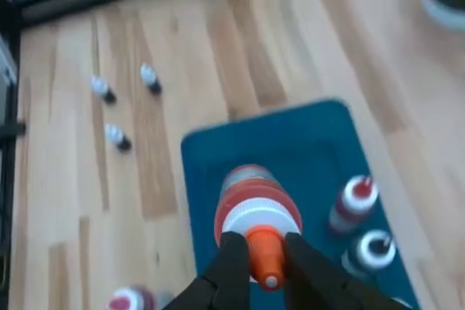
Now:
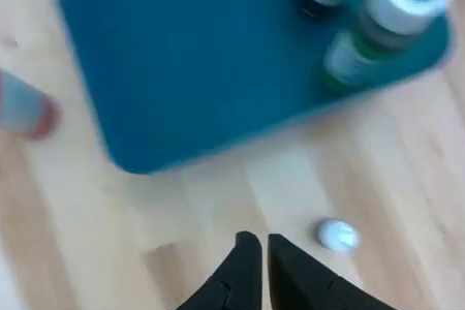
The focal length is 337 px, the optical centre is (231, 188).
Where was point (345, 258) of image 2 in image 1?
out of view
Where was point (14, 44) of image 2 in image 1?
[160, 258]
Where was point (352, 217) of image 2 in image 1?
out of view
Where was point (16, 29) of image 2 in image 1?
[163, 248]
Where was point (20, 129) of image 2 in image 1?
out of view
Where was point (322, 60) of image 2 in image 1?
hidden
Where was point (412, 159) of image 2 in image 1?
out of view
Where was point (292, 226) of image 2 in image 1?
out of view
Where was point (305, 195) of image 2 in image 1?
out of view
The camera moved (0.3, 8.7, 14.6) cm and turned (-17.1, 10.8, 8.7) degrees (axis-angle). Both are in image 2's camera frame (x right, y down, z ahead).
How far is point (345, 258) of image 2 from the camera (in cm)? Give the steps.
Same point in image 1: out of view, so can't triangulate
Depth by eye: about 23.5 cm
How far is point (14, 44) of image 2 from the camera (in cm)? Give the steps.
Same point in image 1: (160, 258)
Lens distortion: small
Corrected for the turn = (160, 258) rotated by (17.1, -10.8, -8.7) degrees = (97, 173)
Shift in y = 173 - 44 = 129 px
Pixels from centre = 173 - 188 = -15 px
Depth = (focal length * move down - pixels from centre * move ahead) / shift = (337 * 8.7 - (-15) * 14.6) / 129 = (2931.9 - (-219)) / 129 = 3150.9 / 129 = 24.4 cm
